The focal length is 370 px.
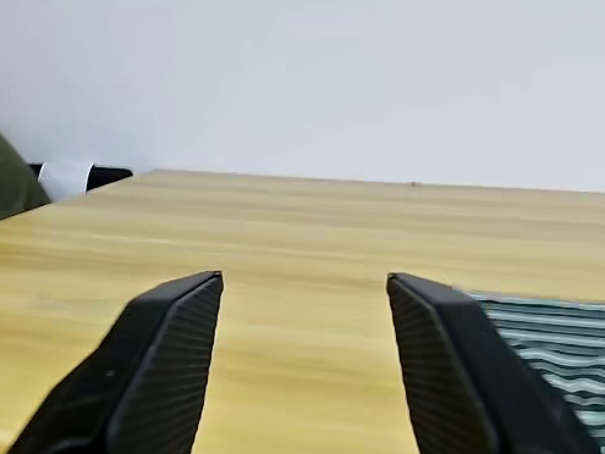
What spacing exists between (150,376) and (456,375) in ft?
0.162

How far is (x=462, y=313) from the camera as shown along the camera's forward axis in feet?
0.229

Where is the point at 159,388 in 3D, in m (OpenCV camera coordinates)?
(-0.024, 0.027, 0.061)

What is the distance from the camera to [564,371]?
0.321 metres

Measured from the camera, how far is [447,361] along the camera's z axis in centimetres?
6.2

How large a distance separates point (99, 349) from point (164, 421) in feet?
0.055

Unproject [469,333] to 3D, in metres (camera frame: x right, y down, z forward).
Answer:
(0.029, 0.019, 0.065)

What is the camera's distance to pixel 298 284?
0.453 m

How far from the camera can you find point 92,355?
5.9cm

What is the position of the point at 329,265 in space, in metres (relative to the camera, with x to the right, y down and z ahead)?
(0.037, 0.053, 0.506)

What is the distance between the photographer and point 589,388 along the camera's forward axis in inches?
11.98

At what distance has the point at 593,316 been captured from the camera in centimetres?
40.0

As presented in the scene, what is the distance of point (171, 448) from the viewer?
6.5cm

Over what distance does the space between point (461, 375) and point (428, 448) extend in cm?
2.2

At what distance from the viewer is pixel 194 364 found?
7.9 centimetres
